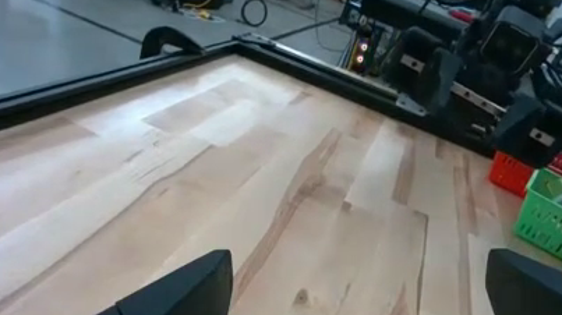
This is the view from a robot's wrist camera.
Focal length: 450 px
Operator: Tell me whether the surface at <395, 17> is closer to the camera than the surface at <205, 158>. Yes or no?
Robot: no
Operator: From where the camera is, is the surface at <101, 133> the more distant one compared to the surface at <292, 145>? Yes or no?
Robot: no
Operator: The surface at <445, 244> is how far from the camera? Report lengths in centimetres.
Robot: 41.9cm
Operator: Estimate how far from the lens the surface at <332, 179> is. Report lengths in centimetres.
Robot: 47.3cm
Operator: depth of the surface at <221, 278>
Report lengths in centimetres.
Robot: 9.6cm
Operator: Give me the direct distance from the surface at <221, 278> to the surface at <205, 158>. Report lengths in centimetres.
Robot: 34.6cm
